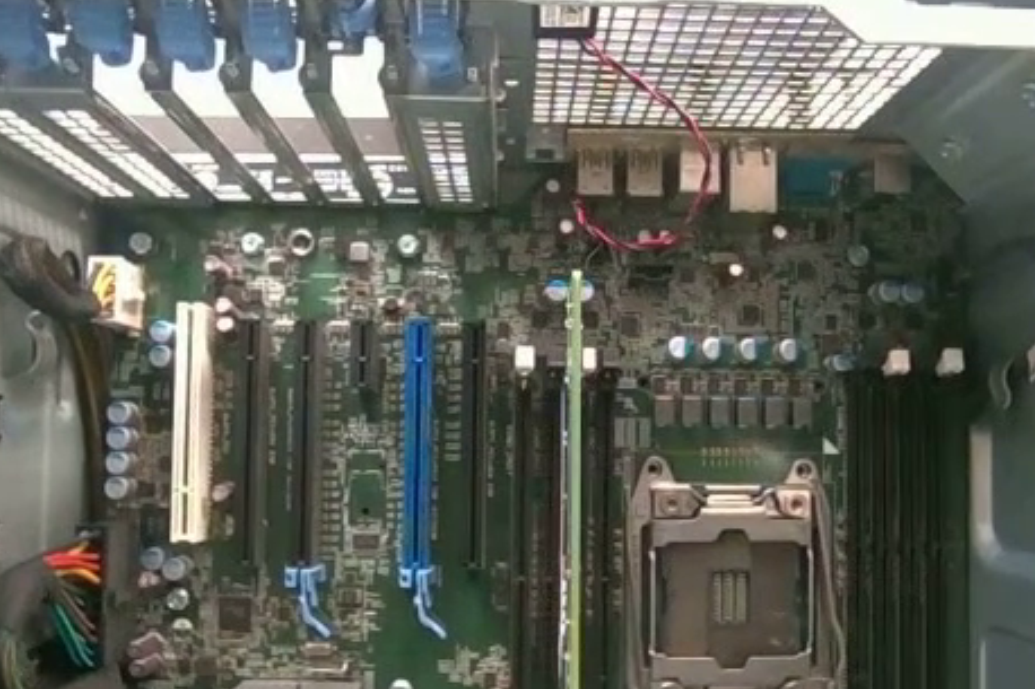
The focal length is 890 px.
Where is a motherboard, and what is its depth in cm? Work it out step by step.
Location: (498, 468)
Endpoints: (143, 550), (965, 510)
Size in pixels = √((965 - 143)² + (550 - 510)²) = 823 px
Real size ≈ 30.5 cm
Depth = focal length × real size / size in pixels = 890 × 30.5 / 823 = 33.0 cm
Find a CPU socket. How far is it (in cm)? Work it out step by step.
Location: (728, 570)
Endpoints: (629, 596), (832, 596)
Size in pixels = 832 - 629 = 203 px
Real size ≈ 7.6 cm
Depth = focal length × real size / size in pixels = 890 × 7.6 / 203 = 33.3 cm
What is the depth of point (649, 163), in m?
0.322
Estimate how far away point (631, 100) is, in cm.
28.1
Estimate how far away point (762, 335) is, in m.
0.336
